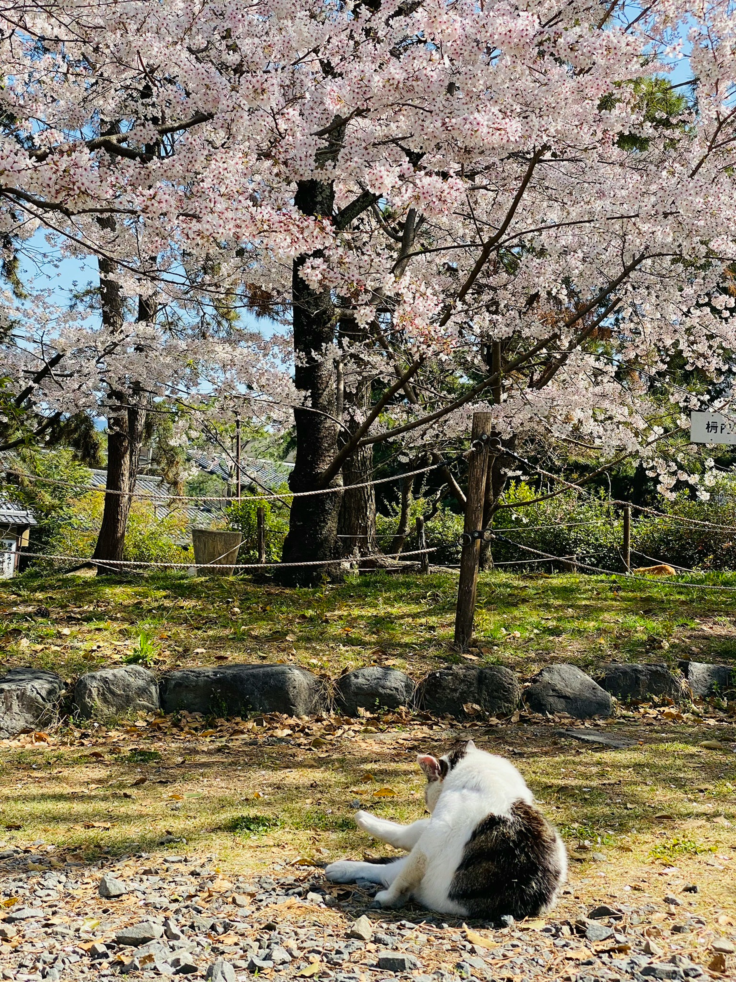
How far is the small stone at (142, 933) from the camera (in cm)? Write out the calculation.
Endpoints: (116, 942), (162, 926)
Actual size ≈ 15.7 cm
Size in the image = √((162 − 116)² + (942 − 926)²) = 49 px
Focal length ≈ 840 px
Depth = focal length × actual size ÷ size in the image = 840 × 15.7 ÷ 49 = 269.1 cm
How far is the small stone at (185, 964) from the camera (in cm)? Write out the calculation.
Endpoints: (170, 965), (196, 965)
Actual size ≈ 8.1 cm
Size in the image = 196 − 170 = 26 px
Depth = focal length × actual size ÷ size in the image = 840 × 8.1 ÷ 26 = 261.7 cm
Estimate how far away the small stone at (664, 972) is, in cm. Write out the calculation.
Endpoints: (640, 970), (684, 976)
Actual size ≈ 13.9 cm
Size in the image = √((684 − 640)² + (976 − 970)²) = 44 px
Depth = focal length × actual size ÷ size in the image = 840 × 13.9 ÷ 44 = 265.4 cm
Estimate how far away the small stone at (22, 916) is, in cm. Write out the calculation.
Endpoints: (5, 918), (43, 911)
Actual size ≈ 13.5 cm
Size in the image = √((43 − 5)² + (918 − 911)²) = 39 px
Depth = focal length × actual size ÷ size in the image = 840 × 13.5 ÷ 39 = 290.8 cm
